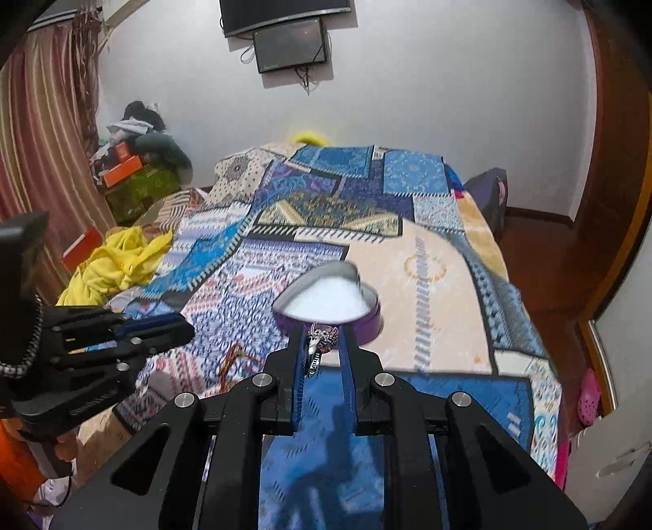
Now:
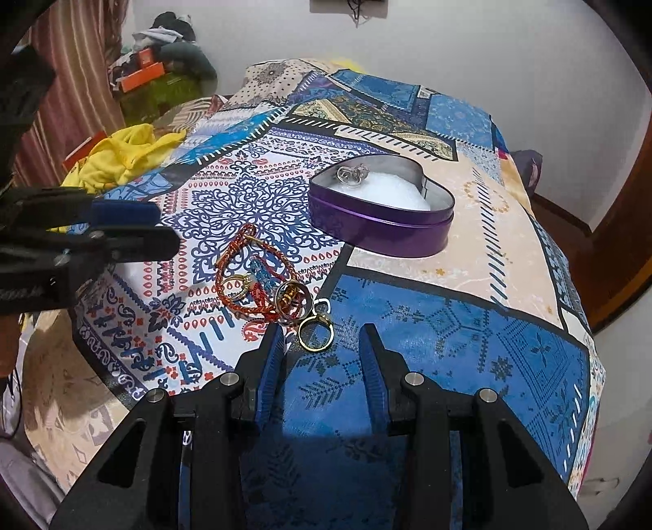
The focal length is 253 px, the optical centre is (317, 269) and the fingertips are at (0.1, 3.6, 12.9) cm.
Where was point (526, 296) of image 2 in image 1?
[450, 355]
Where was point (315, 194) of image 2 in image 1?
[278, 316]
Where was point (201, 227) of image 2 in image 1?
[203, 346]
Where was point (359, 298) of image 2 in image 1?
[315, 385]
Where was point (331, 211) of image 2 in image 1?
[291, 325]
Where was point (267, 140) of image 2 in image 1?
[241, 255]
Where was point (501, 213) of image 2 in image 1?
[437, 280]
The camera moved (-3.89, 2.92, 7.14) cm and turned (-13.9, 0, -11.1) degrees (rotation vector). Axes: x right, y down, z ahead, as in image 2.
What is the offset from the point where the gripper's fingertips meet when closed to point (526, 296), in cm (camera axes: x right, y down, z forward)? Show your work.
Match in image 1: (450, 355)
Lens distortion: too large to triangulate
Depth by eye ≈ 12.5 cm
Right of the camera ≈ 14.0 cm
Down from the camera ≈ 1.8 cm
From the fingertips = (right, down, depth) − fingertips = (14.0, 1.8, 12.5) − (0.1, 3.6, 12.9) = (13.9, -1.8, -0.4) cm
Between the fingers? no
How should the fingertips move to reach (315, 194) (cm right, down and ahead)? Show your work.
Match in image 1: (278, 316)
Lens distortion: small
With the camera's turn undone = (278, 316) rotated by (13.9, 0, 11.1) degrees = (276, 246)
Shift in y = 246 − 194 = 52 px
Pixels from centre = 246 − 269 = -23 px
Depth = (focal length × move down − pixels from centre × move ahead) / shift = (253 × 2.92 − (-23) × 7.14) / 52 = (738.76 − (-164.22)) / 52 = 902.98 / 52 = 17.4 cm
Right of the camera = (x − centre x) × depth / focal length = (315 − 317) × 17.4 / 253 = -0.1 cm
Down from the camera = (y − centre y) × depth / focal length = (194 − 269) × 17.4 / 253 = -5.2 cm
From the fingertips = (right, down, depth) − fingertips = (-0.1, -5.2, 17.4) − (0.1, 3.6, 12.9) = (-0.2, -8.8, 4.5) cm
Between the fingers? no
